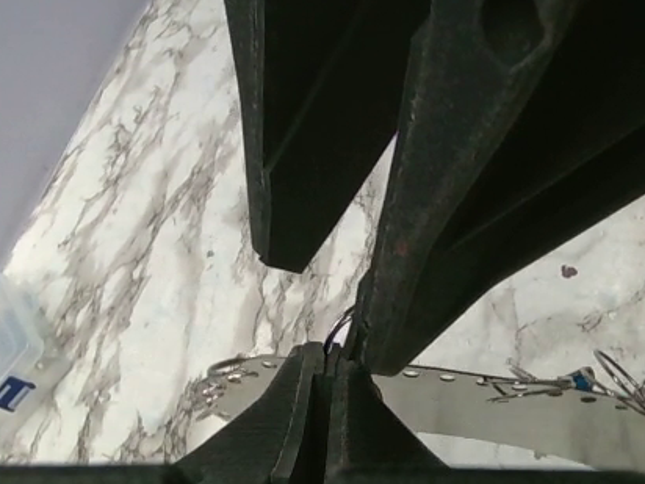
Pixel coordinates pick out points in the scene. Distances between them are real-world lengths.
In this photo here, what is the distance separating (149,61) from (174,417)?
0.440 meters

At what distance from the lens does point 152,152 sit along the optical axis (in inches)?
24.13

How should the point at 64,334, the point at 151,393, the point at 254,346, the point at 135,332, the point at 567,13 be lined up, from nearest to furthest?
the point at 567,13
the point at 254,346
the point at 151,393
the point at 135,332
the point at 64,334

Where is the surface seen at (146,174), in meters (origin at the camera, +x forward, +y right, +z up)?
(0.598, -0.167, 0.063)

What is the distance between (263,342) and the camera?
420 mm

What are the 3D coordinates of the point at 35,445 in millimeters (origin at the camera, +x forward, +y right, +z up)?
(485, -227, -161)

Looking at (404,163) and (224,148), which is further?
(224,148)

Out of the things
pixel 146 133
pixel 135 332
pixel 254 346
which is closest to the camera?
pixel 254 346

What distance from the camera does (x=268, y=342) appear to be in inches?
16.44

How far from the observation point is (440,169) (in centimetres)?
8.4

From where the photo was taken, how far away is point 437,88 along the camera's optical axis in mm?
78

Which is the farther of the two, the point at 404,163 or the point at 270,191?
the point at 270,191

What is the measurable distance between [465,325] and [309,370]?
0.246 meters

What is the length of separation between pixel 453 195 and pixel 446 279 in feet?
0.090

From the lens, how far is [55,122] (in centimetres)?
71.3

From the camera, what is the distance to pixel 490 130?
0.247ft

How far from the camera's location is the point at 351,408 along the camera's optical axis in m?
0.099

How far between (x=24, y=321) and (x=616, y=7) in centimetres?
51.0

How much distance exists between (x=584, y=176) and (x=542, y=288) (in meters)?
0.243

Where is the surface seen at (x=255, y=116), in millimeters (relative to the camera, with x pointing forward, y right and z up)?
(120, -13, 24)

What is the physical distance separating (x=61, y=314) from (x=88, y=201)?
126mm

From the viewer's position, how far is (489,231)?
0.108 meters
